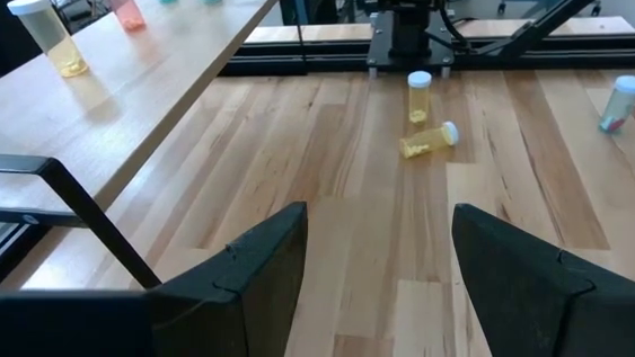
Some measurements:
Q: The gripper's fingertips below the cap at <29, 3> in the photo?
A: yes
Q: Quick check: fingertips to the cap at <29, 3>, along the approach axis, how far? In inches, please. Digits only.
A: 7.9
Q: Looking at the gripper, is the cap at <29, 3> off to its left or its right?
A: left
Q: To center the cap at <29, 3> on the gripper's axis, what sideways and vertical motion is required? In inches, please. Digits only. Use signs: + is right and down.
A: -10.1, -2.8
